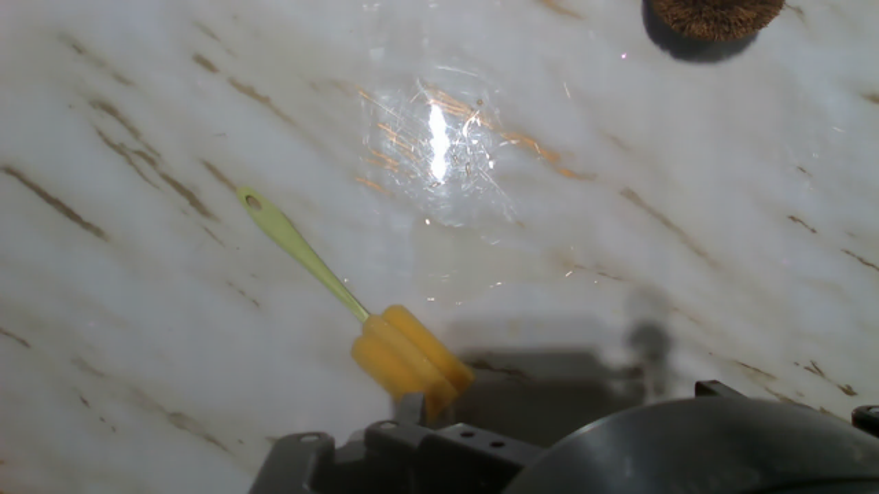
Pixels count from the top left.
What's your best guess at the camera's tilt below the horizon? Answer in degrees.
approx. 88 deg
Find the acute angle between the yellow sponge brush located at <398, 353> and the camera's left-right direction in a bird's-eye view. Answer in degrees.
approx. 41 deg
